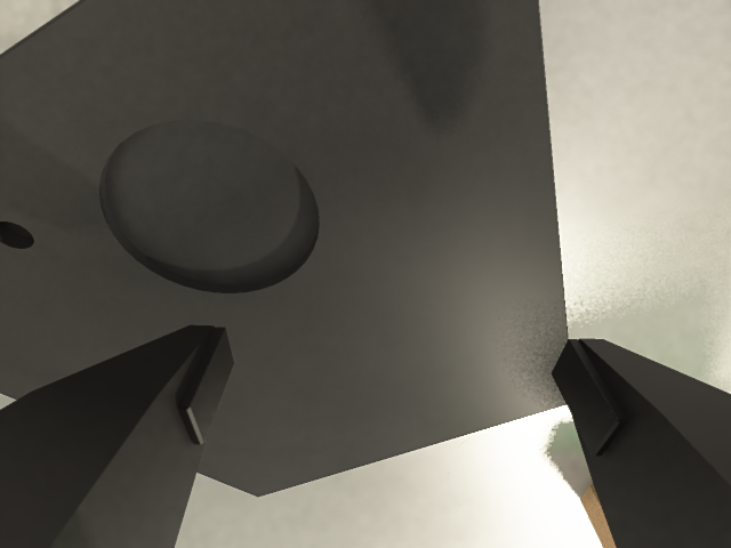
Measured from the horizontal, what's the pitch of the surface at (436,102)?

0 degrees

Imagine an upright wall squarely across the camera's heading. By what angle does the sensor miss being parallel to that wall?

46 degrees

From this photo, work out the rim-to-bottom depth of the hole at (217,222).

3 millimetres

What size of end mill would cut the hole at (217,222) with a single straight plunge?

48 millimetres

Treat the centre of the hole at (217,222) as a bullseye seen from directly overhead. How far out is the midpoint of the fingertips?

49 millimetres

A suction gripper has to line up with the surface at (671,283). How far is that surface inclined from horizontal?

0 degrees

